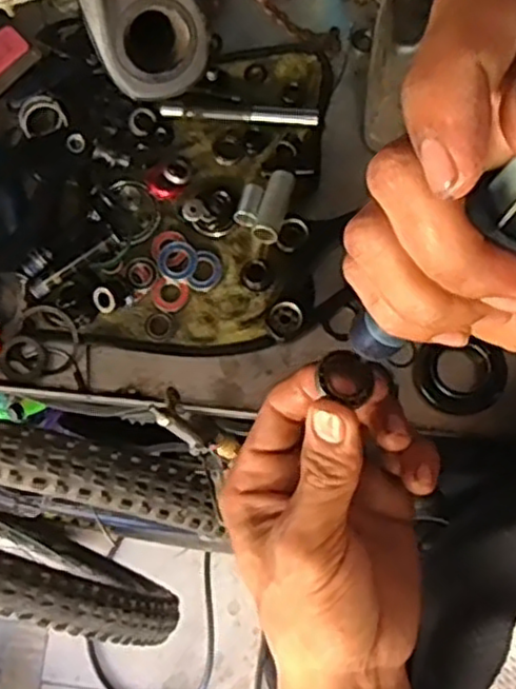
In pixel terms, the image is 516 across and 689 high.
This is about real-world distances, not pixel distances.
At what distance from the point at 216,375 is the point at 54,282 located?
137 millimetres

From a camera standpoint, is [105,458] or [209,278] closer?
[209,278]

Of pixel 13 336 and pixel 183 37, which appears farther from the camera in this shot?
pixel 13 336

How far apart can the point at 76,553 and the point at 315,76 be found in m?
0.982

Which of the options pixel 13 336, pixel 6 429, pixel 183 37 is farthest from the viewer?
pixel 6 429

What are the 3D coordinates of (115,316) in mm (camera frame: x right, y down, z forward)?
(-107, -21, 538)

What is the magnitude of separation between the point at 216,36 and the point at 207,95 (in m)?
0.055

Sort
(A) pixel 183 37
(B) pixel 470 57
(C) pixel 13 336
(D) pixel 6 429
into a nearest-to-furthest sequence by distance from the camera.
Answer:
(B) pixel 470 57
(A) pixel 183 37
(C) pixel 13 336
(D) pixel 6 429

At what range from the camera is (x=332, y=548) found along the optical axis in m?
0.286

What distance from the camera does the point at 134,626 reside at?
0.843m

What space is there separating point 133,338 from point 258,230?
0.123 metres

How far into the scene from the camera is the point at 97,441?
75.0 cm

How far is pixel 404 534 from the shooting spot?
0.334 meters

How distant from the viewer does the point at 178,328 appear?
1.775ft

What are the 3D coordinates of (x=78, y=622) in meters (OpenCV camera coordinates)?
(-0.192, 0.294, 0.775)

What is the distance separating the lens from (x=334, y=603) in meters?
0.286

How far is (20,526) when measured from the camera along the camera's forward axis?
1.259 metres

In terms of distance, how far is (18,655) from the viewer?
1.324 meters

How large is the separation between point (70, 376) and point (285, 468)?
0.882ft

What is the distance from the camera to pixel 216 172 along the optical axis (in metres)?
0.555

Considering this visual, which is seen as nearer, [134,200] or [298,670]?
[298,670]

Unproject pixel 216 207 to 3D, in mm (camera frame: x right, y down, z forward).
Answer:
(-32, -105, 547)

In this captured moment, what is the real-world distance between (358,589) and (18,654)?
1231mm
